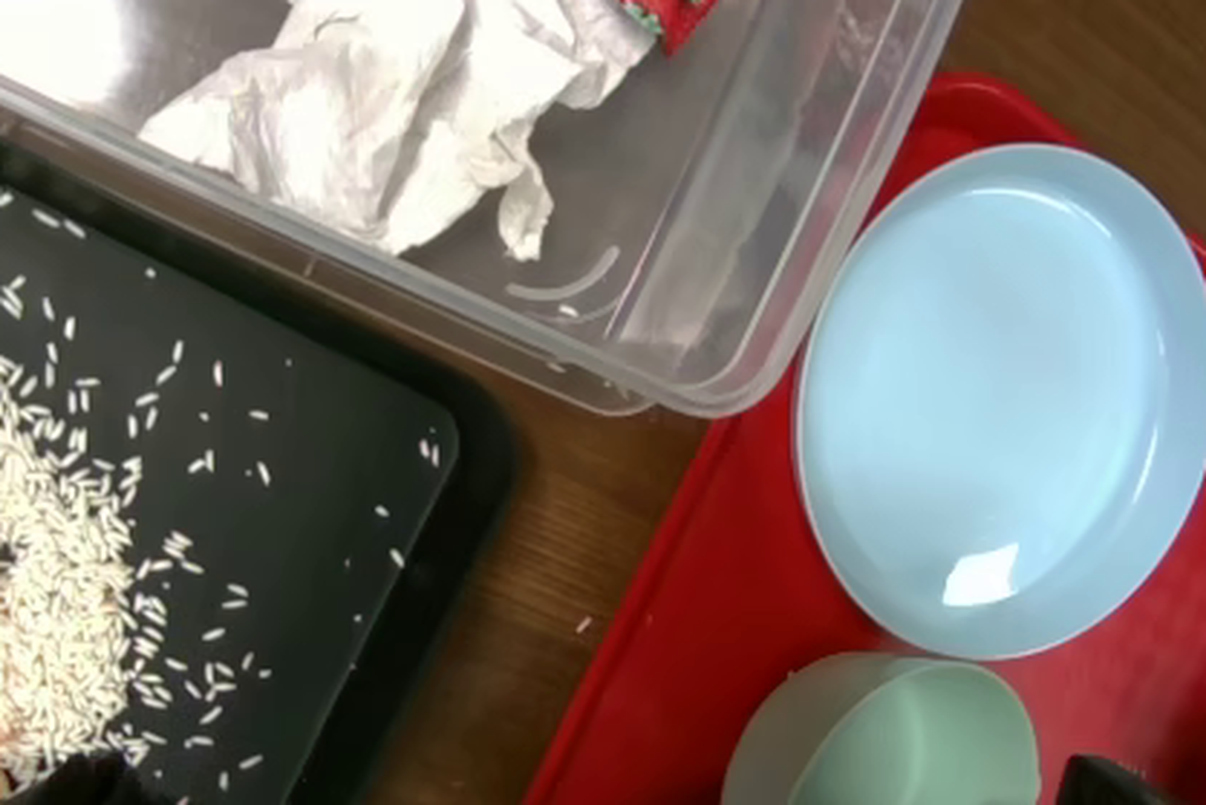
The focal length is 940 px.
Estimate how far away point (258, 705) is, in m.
0.288
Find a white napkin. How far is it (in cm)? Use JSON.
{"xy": [362, 122], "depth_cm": 24.2}
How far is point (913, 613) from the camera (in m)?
0.348
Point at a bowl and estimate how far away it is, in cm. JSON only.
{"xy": [887, 745], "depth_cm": 36.0}
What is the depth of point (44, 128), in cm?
22.2
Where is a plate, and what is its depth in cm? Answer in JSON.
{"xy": [1011, 373], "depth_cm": 35.3}
